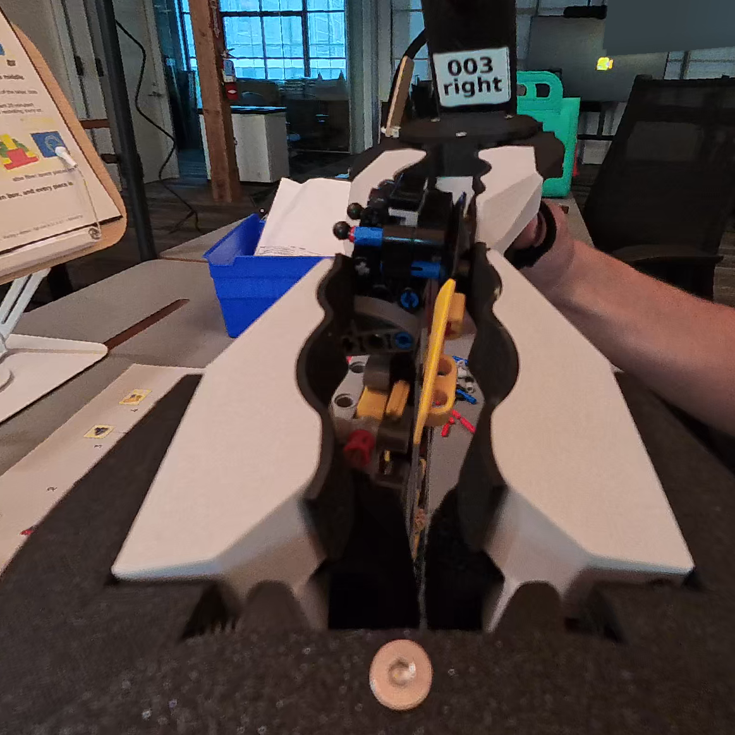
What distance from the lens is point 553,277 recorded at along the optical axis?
31.2 centimetres

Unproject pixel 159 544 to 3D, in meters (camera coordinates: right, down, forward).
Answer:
(-0.026, 0.022, 0.070)

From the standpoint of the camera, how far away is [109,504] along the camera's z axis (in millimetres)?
76

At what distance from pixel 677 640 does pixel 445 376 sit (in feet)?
0.278

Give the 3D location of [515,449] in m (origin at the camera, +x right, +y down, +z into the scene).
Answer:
(0.023, 0.012, 0.079)

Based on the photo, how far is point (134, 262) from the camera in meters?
3.165

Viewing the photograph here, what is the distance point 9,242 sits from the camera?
446 mm

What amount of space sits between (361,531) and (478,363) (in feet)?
0.165

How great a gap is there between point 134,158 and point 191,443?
868 millimetres

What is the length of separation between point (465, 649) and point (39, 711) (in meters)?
0.042

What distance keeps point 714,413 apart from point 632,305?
0.370 feet

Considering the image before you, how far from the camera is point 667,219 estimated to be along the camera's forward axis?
1149 mm

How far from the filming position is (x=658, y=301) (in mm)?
335

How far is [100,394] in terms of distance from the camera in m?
0.501

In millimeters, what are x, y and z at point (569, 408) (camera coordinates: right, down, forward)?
(35, 7, 85)

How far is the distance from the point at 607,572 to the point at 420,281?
8.8 centimetres

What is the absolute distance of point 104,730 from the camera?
0.051 m

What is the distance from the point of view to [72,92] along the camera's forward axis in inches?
178.01
